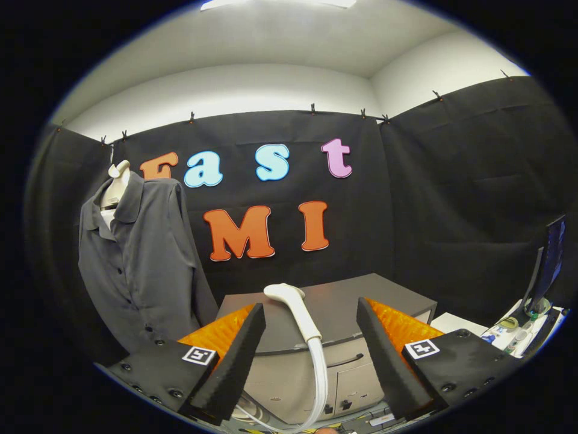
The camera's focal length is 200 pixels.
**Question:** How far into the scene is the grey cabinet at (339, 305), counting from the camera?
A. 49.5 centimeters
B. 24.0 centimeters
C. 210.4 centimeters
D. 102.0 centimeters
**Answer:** A

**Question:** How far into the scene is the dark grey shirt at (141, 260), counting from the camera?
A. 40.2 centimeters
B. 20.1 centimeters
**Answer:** A

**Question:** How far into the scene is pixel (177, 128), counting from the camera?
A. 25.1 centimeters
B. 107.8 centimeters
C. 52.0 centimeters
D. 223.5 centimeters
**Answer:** B

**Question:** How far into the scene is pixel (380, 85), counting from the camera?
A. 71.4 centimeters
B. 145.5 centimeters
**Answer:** B

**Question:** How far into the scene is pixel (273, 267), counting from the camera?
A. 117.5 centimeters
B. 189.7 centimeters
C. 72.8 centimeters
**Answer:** A

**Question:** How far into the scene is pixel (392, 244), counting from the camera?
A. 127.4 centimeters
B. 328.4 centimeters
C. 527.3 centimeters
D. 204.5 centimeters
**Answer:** A

